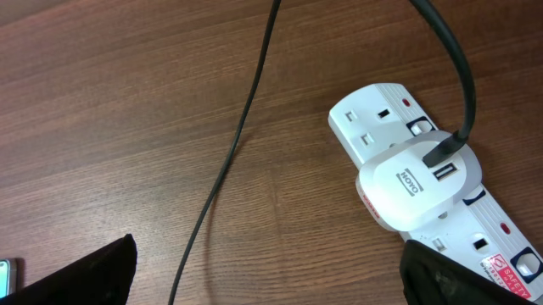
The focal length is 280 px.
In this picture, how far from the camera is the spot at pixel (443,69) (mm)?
It's about 237 millimetres away.
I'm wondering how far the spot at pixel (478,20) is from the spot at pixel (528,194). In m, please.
Estimated: 0.154 metres.
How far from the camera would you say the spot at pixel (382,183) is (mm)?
It's 168 millimetres away.
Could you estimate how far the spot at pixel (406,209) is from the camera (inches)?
It's 6.4 inches away.
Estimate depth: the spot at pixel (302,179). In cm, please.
23.5 centimetres.
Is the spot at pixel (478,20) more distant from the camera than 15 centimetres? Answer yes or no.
Yes.
